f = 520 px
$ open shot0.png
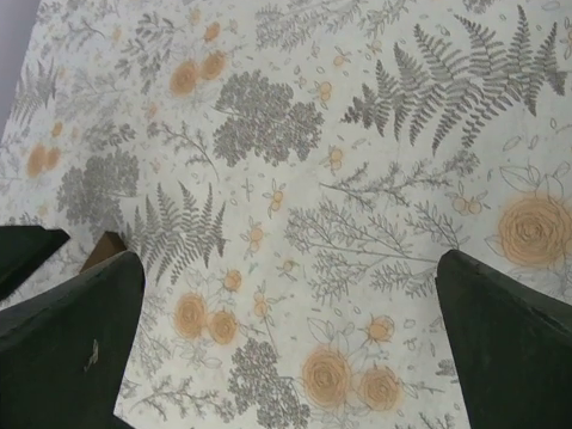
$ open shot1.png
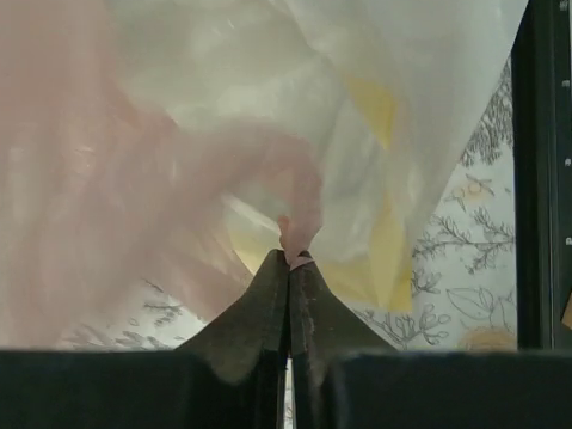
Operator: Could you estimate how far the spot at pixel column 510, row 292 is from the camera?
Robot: roughly 270 mm
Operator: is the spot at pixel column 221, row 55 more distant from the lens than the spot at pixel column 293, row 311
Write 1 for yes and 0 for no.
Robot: 1
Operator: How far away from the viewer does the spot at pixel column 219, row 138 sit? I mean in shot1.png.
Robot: roughly 260 mm
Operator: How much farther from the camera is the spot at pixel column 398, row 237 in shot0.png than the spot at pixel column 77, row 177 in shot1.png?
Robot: 77 mm
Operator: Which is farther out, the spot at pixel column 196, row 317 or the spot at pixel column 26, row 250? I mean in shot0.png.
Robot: the spot at pixel column 196, row 317
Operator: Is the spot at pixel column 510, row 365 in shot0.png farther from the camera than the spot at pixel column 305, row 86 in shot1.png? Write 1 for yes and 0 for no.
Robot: 0
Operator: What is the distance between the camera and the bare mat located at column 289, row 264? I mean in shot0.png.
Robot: roughly 407 mm
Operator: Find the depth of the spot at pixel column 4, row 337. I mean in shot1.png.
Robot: roughly 295 mm
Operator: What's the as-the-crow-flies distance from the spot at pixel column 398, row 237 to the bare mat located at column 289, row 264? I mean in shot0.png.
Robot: roughly 93 mm
